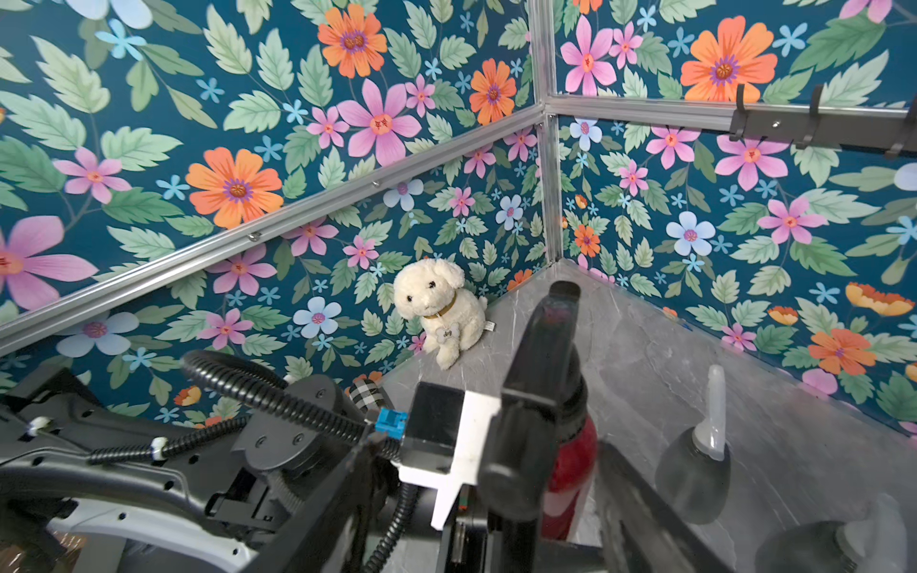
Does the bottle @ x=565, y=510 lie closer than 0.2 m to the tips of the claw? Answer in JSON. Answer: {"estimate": true}
